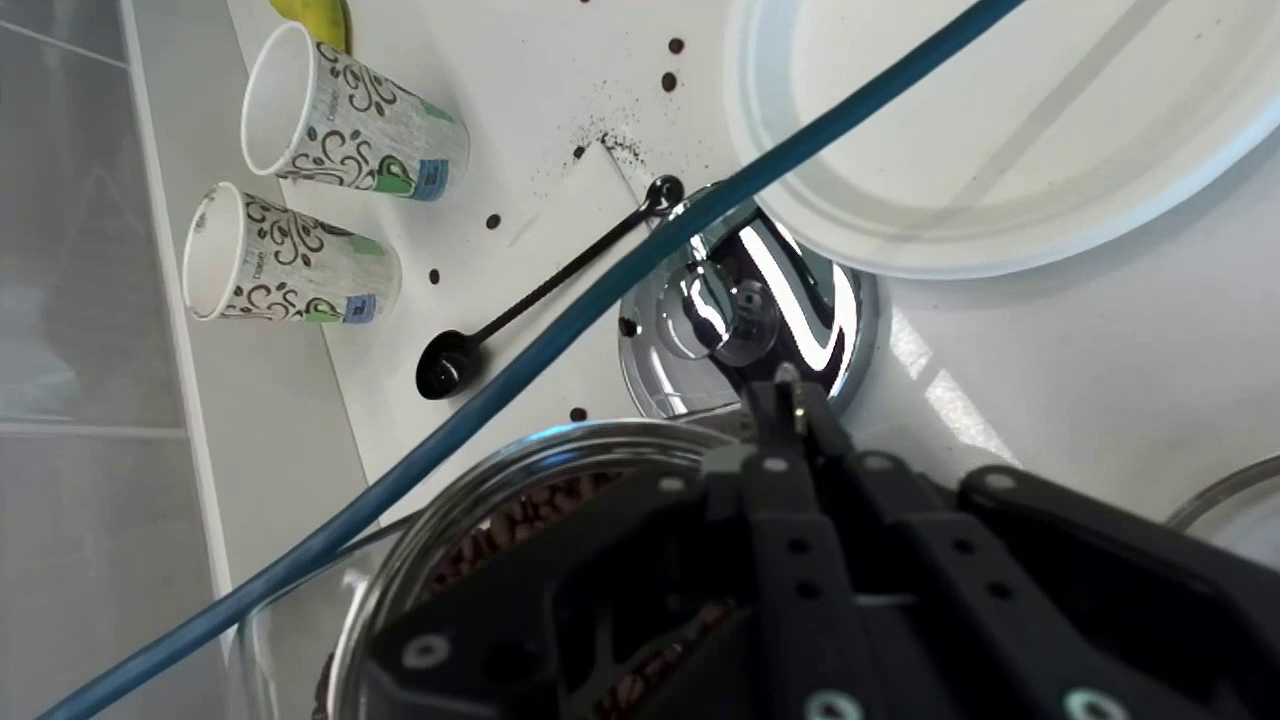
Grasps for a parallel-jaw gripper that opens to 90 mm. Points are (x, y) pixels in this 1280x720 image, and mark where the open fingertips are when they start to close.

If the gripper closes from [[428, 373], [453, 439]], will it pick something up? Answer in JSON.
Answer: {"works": false, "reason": "slips"}

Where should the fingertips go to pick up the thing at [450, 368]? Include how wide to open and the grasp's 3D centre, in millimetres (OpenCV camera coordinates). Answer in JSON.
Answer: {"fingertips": [[492, 299], [522, 366]], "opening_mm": 53, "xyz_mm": [-84, -19, 440]}

